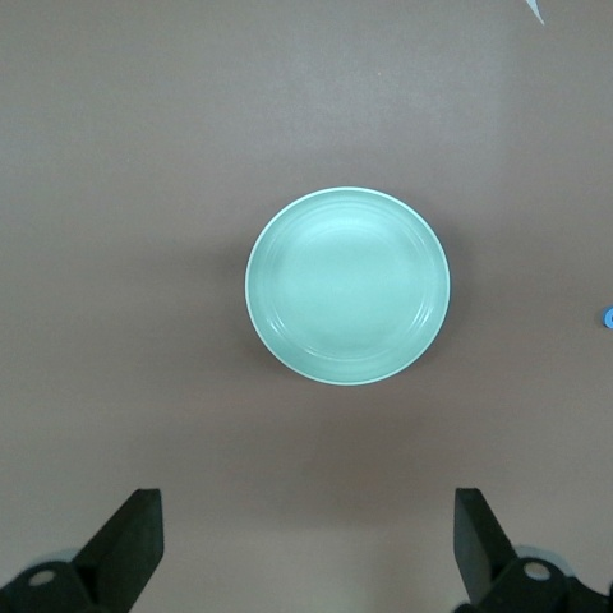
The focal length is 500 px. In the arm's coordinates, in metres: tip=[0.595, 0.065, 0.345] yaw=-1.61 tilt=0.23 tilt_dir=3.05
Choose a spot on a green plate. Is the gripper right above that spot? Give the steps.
Green plate: pixel (350, 280)
Spot straight below the gripper: (334, 264)
Offset right in the image ≈ 0.016 m
Offset up in the image ≈ -0.016 m
Image right, in the arm's axes = (cos(yaw), sin(yaw)) = (cos(-1.61), sin(-1.61)) = (-0.039, -0.999)
Image up, in the arm's axes = (-sin(yaw), cos(yaw)) = (0.999, -0.039)
Move = offset right × image right + offset up × image up = 0.016 × (-0.039, -0.999) + (-0.016) × (0.999, -0.039) = (-0.017, -0.015) m
Target = tip + move = (0.595, 0.065) + (-0.017, -0.015) = (0.578, 0.050) m
Distance to move = √((-0.017)² + (-0.015)²) = 0.023 m
Lined up (within 0.02 m)? 0.023 ≥ 0.02, so no
